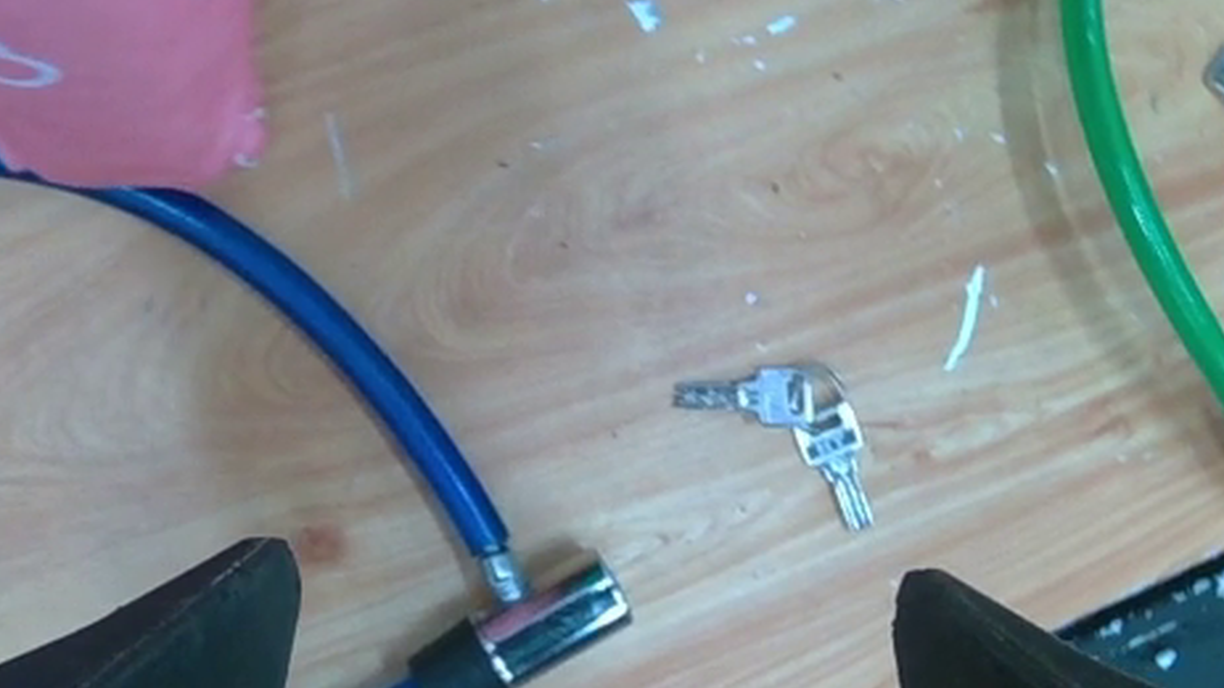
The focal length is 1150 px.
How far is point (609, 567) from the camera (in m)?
0.34
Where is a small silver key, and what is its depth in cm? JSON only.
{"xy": [828, 437], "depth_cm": 34.5}
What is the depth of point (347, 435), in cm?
31.0
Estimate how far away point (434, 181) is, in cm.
30.8
